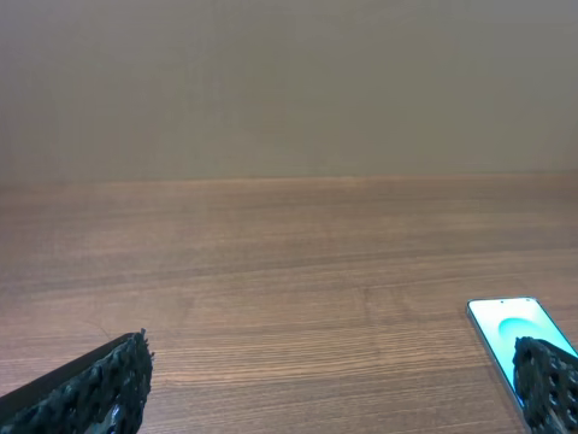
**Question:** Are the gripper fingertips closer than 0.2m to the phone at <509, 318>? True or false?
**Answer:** False.

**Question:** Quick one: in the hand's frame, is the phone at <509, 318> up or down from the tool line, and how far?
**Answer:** Down 0.159m.

